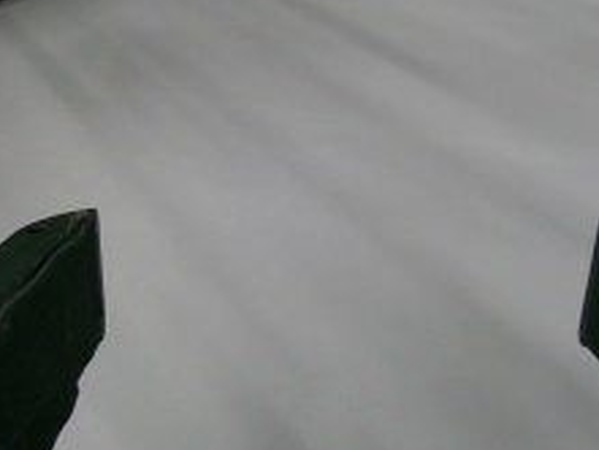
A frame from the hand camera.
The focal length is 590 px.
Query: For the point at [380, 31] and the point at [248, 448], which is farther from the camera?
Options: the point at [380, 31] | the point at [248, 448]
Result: the point at [380, 31]
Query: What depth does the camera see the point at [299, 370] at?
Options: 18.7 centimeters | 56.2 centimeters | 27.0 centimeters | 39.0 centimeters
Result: 18.7 centimeters
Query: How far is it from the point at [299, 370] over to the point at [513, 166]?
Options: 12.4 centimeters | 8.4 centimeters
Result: 12.4 centimeters
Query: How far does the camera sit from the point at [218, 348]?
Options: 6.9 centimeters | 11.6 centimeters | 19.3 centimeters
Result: 19.3 centimeters
